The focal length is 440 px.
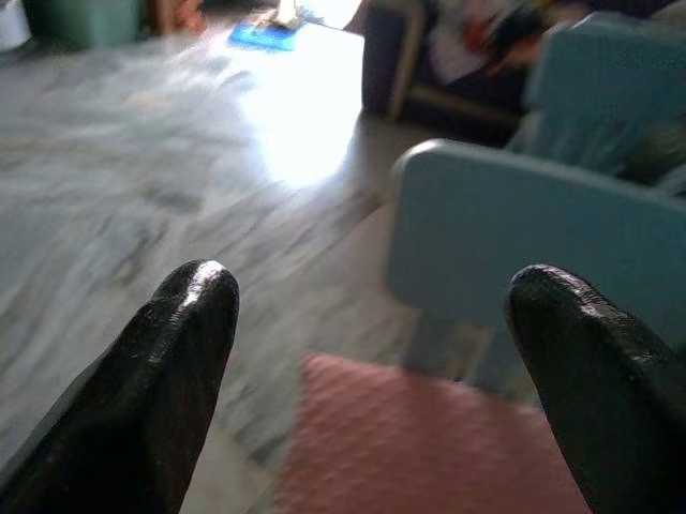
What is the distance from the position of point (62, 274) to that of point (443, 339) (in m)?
0.919

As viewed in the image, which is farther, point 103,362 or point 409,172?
point 409,172

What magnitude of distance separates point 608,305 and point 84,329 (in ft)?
3.460

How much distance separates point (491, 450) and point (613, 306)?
1.528 ft

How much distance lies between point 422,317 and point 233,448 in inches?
20.31

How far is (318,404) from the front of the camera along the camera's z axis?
516 mm

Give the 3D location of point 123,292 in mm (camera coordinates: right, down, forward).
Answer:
(-519, 89, 1005)

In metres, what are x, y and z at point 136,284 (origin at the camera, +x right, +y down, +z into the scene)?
(-0.501, 0.071, 1.030)

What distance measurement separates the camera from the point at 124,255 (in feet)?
3.573

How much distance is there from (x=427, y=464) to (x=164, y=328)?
0.459m

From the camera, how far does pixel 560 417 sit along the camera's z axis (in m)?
0.084

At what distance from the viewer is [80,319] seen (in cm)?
93.8

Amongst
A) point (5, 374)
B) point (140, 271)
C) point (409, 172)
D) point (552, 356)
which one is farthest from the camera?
point (140, 271)

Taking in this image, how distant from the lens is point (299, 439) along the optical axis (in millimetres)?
494

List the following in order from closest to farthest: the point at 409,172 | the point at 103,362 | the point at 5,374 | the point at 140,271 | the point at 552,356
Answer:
the point at 103,362
the point at 552,356
the point at 409,172
the point at 5,374
the point at 140,271

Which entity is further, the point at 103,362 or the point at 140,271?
the point at 140,271

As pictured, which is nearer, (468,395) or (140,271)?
(468,395)

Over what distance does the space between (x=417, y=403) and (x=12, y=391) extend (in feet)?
2.575

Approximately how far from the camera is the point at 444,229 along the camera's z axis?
45.0 centimetres

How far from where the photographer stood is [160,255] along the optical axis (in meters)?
1.110

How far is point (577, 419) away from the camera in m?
0.078

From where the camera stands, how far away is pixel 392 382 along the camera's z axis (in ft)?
1.749

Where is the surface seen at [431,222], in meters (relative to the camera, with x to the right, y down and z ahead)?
(0.085, -0.033, 0.448)
